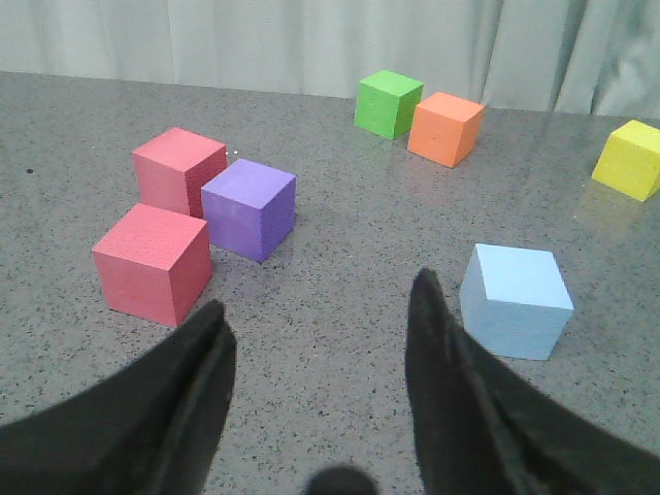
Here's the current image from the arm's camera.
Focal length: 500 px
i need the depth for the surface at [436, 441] 9.8 cm.
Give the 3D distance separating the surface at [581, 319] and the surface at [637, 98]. 46.6 cm.
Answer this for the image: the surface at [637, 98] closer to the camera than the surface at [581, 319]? No.
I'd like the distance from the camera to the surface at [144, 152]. 46.6 cm.
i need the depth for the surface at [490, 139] 66.3 cm.
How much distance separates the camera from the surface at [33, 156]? 55.8 cm.
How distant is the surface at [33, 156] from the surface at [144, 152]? 18.0 cm.
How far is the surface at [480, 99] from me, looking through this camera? 73.9 cm.
